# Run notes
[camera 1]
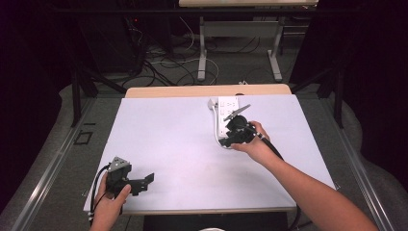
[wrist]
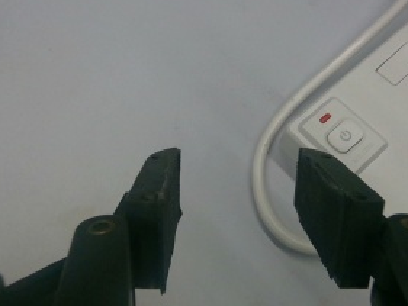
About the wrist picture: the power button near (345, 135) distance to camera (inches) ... 6
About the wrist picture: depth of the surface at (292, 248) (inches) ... 7
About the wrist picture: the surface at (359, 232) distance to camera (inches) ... 3
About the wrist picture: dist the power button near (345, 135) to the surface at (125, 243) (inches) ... 5
